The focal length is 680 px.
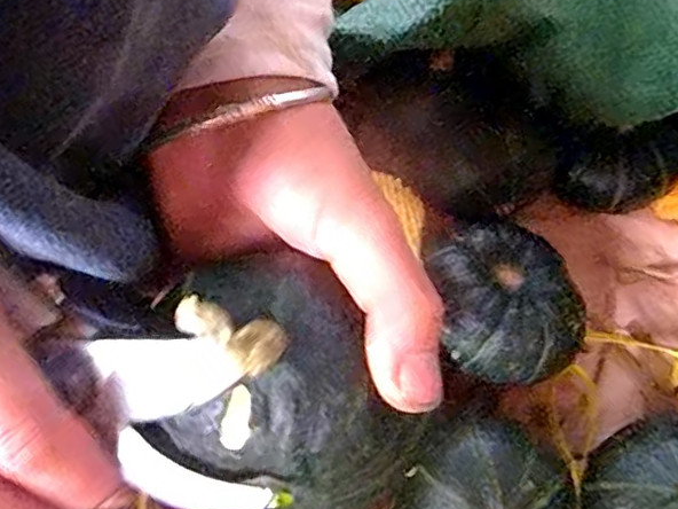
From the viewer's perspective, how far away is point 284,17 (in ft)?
0.678

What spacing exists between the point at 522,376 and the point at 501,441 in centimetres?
4.4

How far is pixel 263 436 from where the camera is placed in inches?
7.29

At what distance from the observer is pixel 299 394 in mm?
185

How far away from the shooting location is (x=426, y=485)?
1.152 feet

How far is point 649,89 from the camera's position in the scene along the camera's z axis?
39.3 cm

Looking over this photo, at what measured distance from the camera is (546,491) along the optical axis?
0.349 metres

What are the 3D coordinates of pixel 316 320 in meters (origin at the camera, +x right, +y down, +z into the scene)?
(-0.006, 0.018, 0.193)

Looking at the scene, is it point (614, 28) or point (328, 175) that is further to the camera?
point (614, 28)

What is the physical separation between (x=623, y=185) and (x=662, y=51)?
0.101 meters

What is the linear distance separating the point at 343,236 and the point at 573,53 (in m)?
0.245

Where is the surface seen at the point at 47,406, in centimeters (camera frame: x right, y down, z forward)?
(-7.6, 3.9, 17.8)

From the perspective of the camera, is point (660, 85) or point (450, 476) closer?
point (450, 476)

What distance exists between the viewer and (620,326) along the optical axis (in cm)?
45.3

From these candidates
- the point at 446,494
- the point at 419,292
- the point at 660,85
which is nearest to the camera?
the point at 419,292

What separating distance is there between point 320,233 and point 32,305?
82 millimetres

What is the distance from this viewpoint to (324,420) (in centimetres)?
18.6

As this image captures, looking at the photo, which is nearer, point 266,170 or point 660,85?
point 266,170

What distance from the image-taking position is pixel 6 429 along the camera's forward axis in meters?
0.170

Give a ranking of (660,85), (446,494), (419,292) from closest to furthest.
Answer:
(419,292) < (446,494) < (660,85)

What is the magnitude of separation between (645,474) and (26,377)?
31.9 cm

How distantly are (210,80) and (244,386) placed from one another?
0.298 ft

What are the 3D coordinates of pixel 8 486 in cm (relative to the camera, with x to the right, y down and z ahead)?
(-8.6, 6.0, 17.9)
